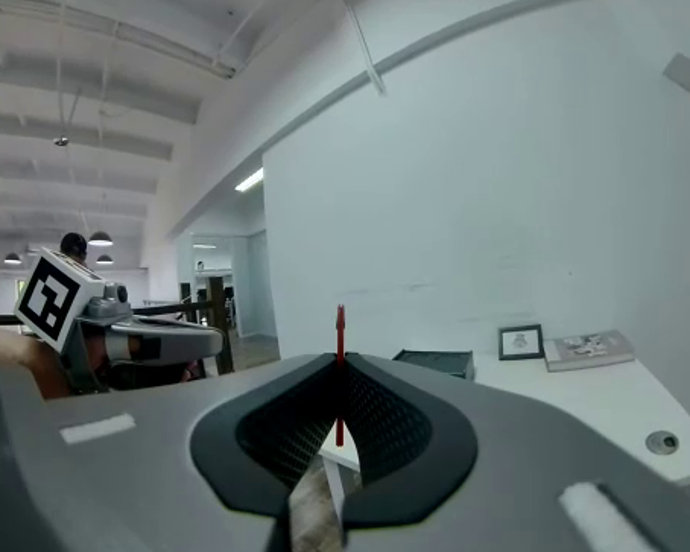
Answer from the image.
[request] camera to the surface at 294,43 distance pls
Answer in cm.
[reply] 118.4 centimeters
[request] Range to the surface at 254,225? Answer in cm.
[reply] 459.3 centimeters
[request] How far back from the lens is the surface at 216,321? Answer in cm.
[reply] 219.7 centimeters
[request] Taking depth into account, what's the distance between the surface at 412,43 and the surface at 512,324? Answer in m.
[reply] 1.257 meters
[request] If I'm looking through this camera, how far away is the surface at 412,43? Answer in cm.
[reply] 70.6 centimeters
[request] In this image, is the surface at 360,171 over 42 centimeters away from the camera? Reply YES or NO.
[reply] YES
